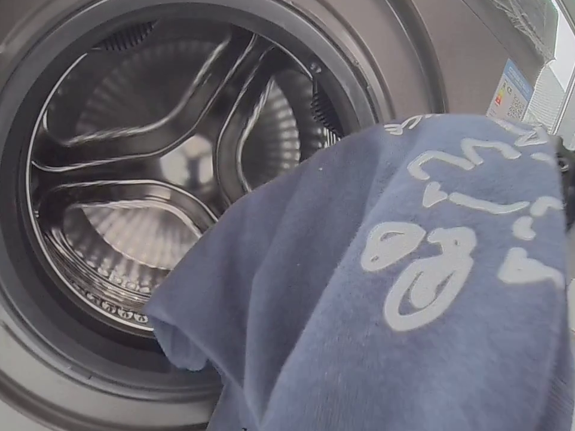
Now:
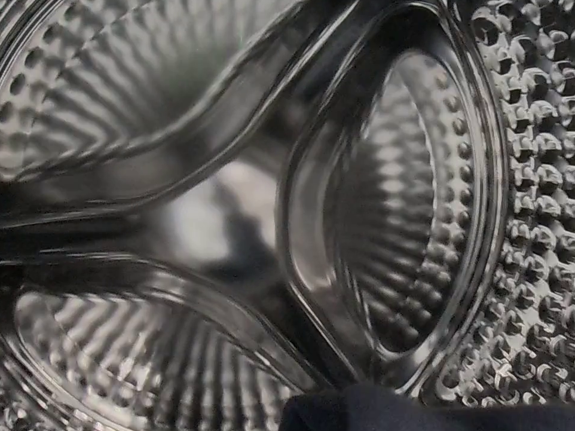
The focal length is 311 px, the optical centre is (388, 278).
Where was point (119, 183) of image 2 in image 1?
[137, 145]
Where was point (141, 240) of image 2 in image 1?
[150, 172]
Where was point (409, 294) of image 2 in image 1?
hidden
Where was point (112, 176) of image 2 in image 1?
[134, 142]
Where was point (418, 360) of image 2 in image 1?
hidden
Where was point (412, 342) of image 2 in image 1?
hidden
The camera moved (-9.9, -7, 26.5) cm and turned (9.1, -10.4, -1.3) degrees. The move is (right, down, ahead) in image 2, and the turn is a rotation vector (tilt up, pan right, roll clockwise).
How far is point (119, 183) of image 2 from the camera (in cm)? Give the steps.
In image 1: (137, 145)
Lens distortion: too large to triangulate
Depth by eye ≈ 15.9 cm
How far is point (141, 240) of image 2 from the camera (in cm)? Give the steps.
In image 1: (150, 172)
Lens distortion: too large to triangulate
Depth by eye ≈ 17.5 cm
